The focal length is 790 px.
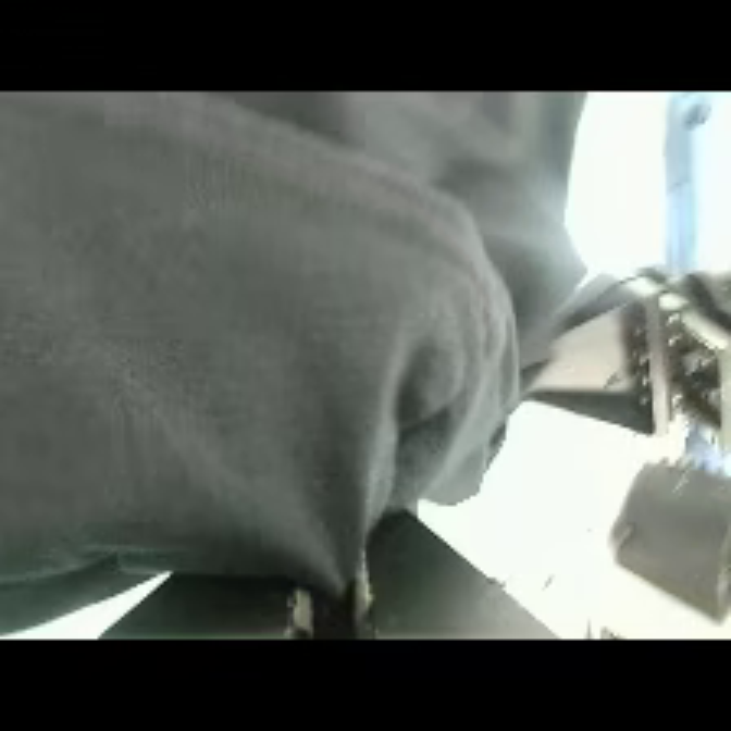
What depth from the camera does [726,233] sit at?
61.4cm

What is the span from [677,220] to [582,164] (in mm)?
168

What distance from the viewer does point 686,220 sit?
603 mm

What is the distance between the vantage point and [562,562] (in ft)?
1.650

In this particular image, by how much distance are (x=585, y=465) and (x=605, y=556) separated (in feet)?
0.267

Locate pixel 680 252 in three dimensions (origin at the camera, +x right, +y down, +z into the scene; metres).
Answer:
(0.262, -0.097, 0.606)

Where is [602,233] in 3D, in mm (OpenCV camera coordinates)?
(168, -93, 504)

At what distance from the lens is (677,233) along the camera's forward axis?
1.970ft

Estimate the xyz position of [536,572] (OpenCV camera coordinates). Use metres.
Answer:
(0.119, 0.118, 0.476)

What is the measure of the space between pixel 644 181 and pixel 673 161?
0.055 m

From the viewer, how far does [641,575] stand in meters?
0.539

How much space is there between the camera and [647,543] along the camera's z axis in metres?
0.539

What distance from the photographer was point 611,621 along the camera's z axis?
1.783ft

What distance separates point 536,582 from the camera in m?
0.478

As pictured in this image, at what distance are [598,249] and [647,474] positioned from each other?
0.577 ft

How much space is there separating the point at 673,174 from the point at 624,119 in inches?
3.81

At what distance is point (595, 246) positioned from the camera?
49.7 cm

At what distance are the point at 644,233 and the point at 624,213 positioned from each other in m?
0.039
